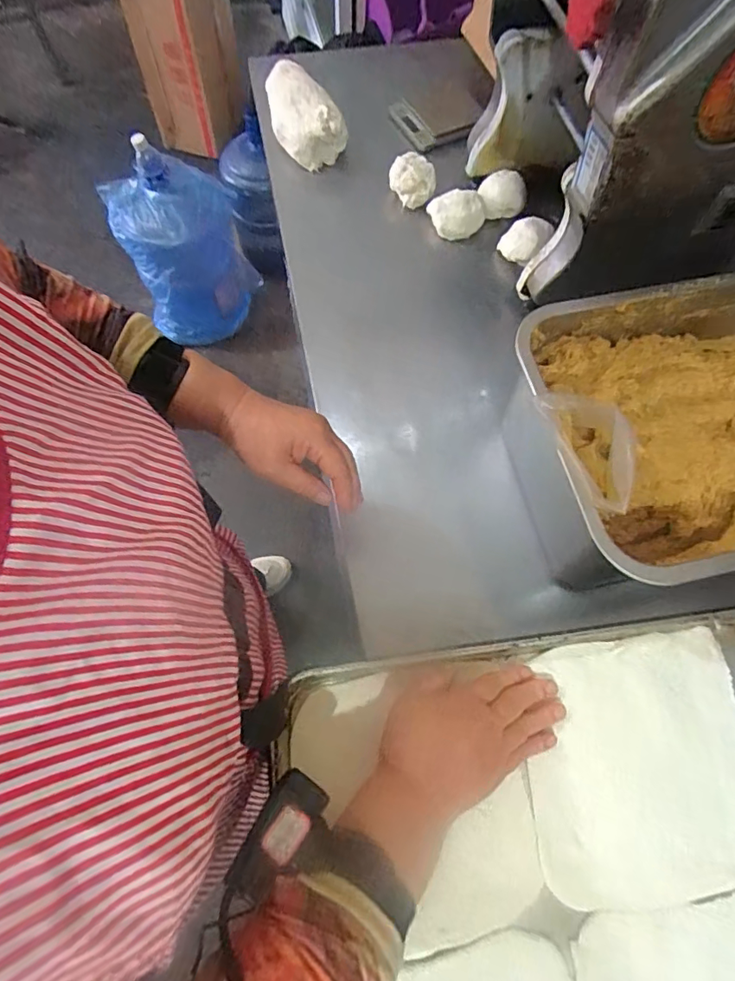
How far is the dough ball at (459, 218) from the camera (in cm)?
69.3
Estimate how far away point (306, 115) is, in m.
0.717
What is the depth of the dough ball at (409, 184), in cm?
71.3
